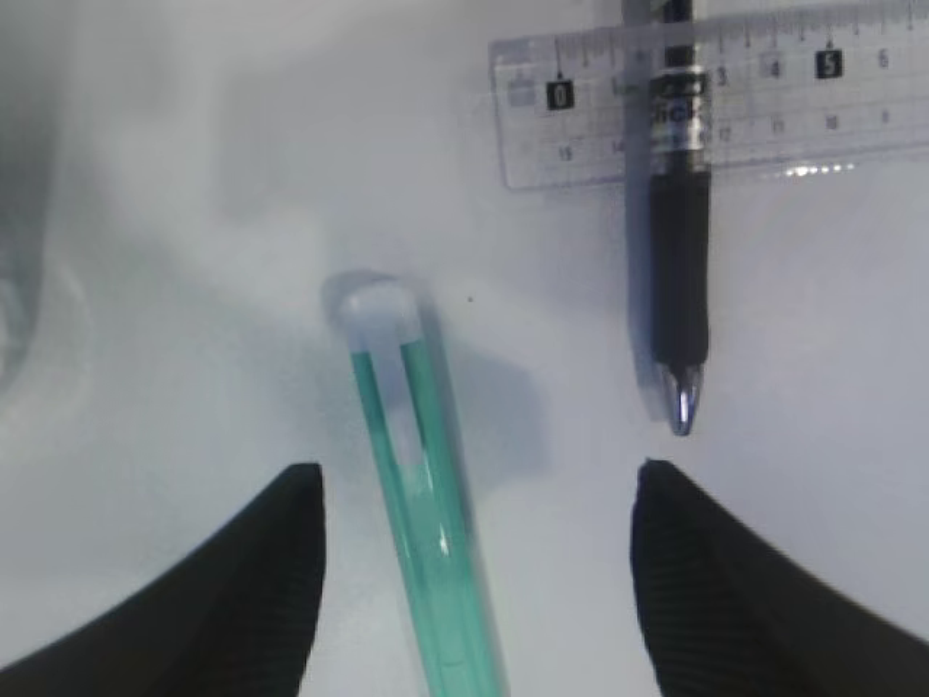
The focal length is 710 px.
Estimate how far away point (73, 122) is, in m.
0.14
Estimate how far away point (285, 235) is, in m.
0.15
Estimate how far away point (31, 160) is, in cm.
14.6
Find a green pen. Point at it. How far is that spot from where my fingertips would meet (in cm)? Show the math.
Where the fingertips would meet: at (478, 513), depth ~ 12.0 cm
Green pen: at (379, 315), depth ~ 14.6 cm
Forward = object depth - fingertip depth = 14.6 - 12.0 = 2.6 cm
Right of the fingertips ~ -2.0 cm
Down from the fingertips ~ -3.4 cm
Distance = sqrt(forward**2 + right**2 + down**2) = sqrt(2.6**2 + (-2.0)**2 + (-3.4)**2) = 4.7 cm
